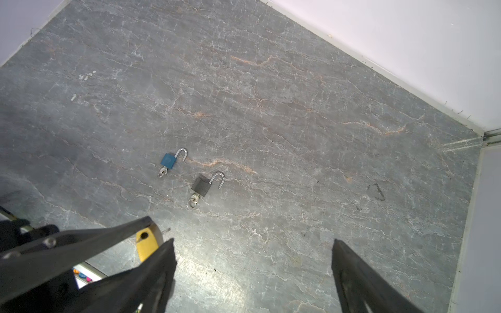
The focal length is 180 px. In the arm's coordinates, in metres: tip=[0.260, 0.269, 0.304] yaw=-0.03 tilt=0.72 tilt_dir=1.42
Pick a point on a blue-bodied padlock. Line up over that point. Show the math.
Blue-bodied padlock: at (169, 159)
Where the gripper would land: (237, 211)
Error right in the image ≈ -0.146 m
Error up in the image ≈ 0.102 m
Image right, in the arm's axes = (cos(yaw), sin(yaw)) = (cos(-0.03), sin(-0.03)) = (1.000, -0.030)
Image up, in the arm's axes = (-sin(yaw), cos(yaw)) = (0.030, 1.000)
Move = error right * image right + error up * image up = -0.146 * (1.000, -0.030) + 0.102 * (0.030, 1.000) = (-0.143, 0.106) m
New position = tip + move = (0.260, 0.269) + (-0.143, 0.106) = (0.117, 0.375) m
Length of the move = sqrt((-0.143)^2 + 0.106^2) = 0.178 m
Lined up to begin with (within 0.02 m)? 0.178 >= 0.02, so no
